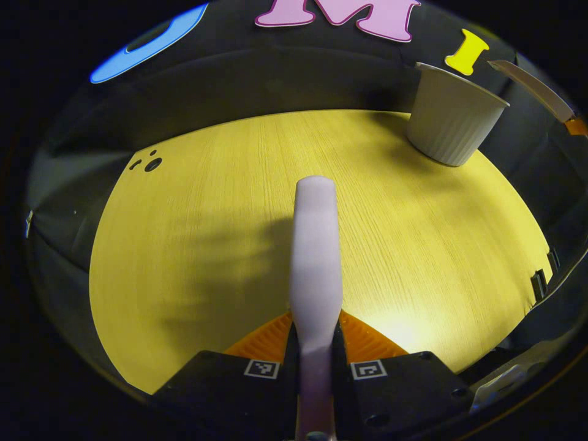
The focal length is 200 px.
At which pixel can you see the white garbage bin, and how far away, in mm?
(453, 119), 224 mm

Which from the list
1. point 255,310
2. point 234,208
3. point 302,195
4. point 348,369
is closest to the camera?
point 348,369

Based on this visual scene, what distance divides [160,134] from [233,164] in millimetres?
301

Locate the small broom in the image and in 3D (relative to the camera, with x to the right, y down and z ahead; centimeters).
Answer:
(315, 256), at (1.3, 2.6, 12.0)

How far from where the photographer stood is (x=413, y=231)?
26.0cm

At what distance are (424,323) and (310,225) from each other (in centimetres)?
22.4

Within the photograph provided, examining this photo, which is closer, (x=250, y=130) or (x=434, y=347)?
(x=434, y=347)

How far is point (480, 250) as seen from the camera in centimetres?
23.0

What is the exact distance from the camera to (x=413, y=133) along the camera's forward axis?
0.34 meters

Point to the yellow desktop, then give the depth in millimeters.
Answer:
(216,201), 294 millimeters

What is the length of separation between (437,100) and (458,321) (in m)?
0.44

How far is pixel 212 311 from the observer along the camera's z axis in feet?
0.67

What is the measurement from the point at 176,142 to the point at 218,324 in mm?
485

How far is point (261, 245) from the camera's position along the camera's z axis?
0.25 m

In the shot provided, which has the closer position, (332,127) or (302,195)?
(302,195)

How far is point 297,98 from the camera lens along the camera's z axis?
0.39 meters

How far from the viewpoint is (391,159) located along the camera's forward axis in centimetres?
34.3

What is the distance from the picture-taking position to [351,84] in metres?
0.35

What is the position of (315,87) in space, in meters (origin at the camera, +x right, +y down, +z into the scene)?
(0.041, -0.356, 0.361)

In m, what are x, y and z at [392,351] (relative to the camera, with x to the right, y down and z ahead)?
(0.052, 0.083, 0.075)
